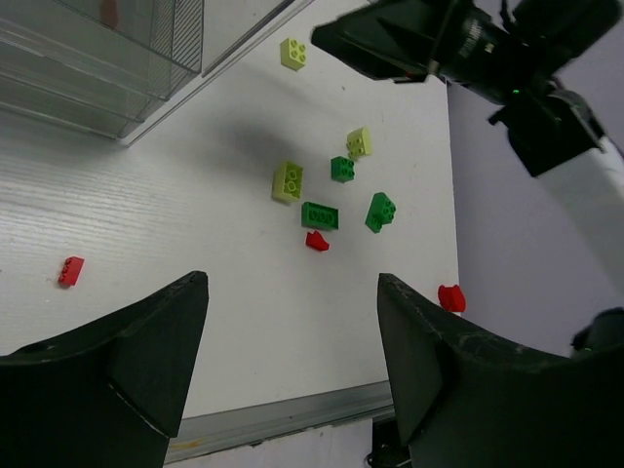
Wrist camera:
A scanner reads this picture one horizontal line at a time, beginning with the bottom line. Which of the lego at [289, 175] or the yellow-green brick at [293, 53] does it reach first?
The lego.

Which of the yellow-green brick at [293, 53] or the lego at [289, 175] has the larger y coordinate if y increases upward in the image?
The yellow-green brick.

